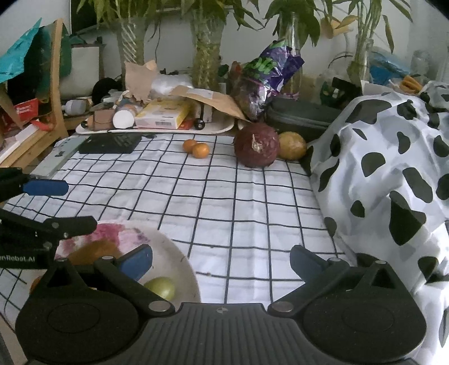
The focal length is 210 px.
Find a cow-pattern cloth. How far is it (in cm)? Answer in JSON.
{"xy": [393, 168], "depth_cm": 24.8}
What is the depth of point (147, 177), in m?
0.331
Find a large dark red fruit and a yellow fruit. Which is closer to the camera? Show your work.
Large dark red fruit: at (257, 148), depth ≈ 31.5 cm
Yellow fruit: at (292, 146), depth ≈ 35.4 cm
Compare the depths: 31.5 < 35.4
Answer: large dark red fruit
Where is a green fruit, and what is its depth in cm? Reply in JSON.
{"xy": [160, 286], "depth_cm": 16.9}
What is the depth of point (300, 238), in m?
0.252
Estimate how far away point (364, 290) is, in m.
0.054
